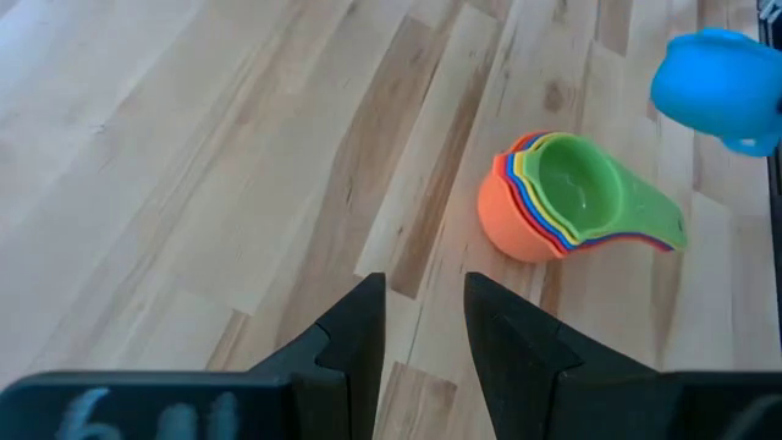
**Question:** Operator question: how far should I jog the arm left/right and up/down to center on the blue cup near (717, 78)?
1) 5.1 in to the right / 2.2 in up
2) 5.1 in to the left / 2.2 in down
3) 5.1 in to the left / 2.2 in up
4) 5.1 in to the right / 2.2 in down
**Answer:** 1)

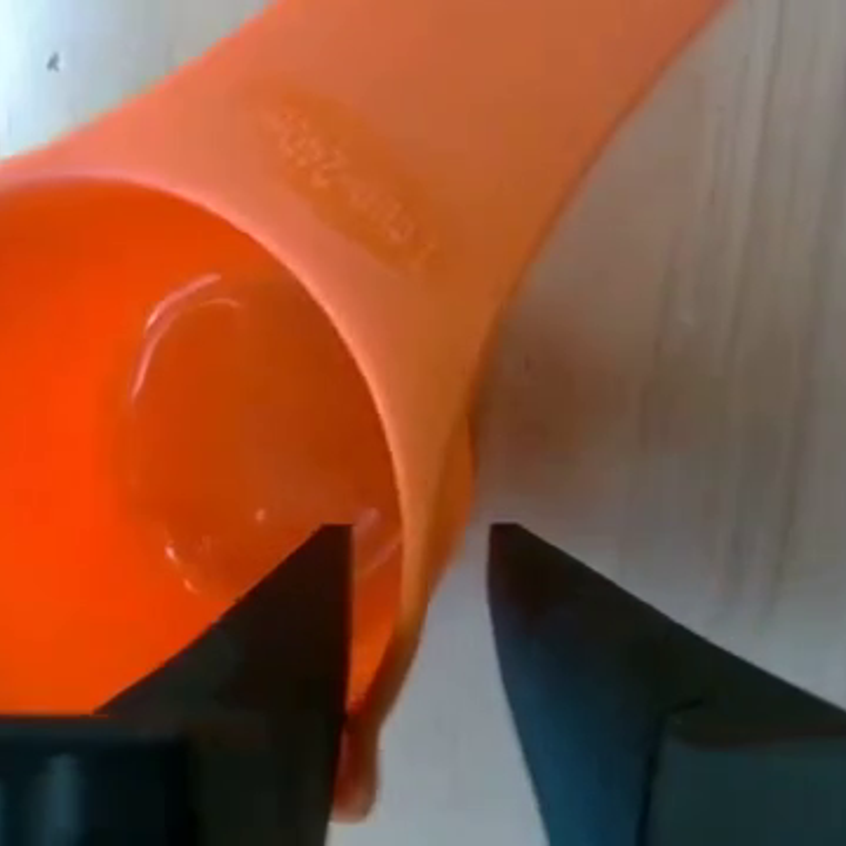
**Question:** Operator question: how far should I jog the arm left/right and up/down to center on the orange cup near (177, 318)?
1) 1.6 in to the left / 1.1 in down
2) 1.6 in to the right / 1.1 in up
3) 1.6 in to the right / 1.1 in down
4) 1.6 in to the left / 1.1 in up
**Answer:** 4)

